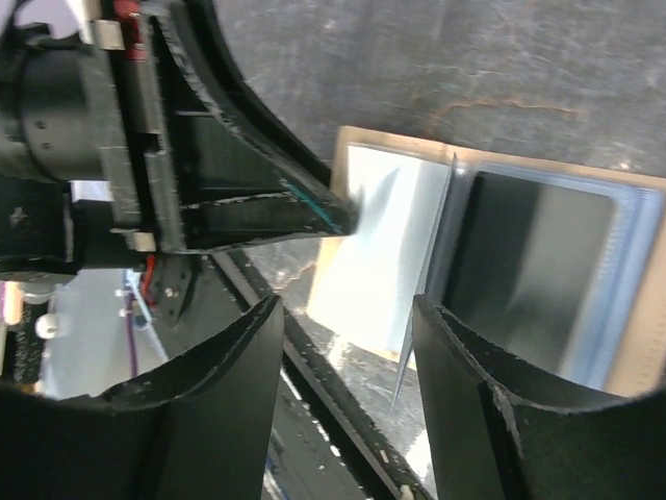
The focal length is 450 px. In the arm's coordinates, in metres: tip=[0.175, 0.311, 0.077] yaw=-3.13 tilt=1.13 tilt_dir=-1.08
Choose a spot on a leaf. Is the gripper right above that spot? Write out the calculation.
Leaf: pixel (429, 261)
Where the gripper would land: (459, 295)
Error right in the image ~ -0.008 m
Error up in the image ~ 0.014 m
Image right, in the arm's axes = (cos(yaw), sin(yaw)) = (cos(-3.13), sin(-3.13)) = (-1.000, -0.012)
Image up, in the arm's axes = (-sin(yaw), cos(yaw)) = (0.012, -1.000)
Move = error right * image right + error up * image up = -0.008 * (-1.000, -0.012) + 0.014 * (0.012, -1.000) = (0.008, -0.014) m
Target = tip + move = (0.175, 0.311) + (0.008, -0.014) = (0.183, 0.297) m
Length of the move = sqrt(0.008**2 + (-0.014)**2) = 0.016 m
Lined up (within 0.02 m)? 0.016 < 0.02, so yes
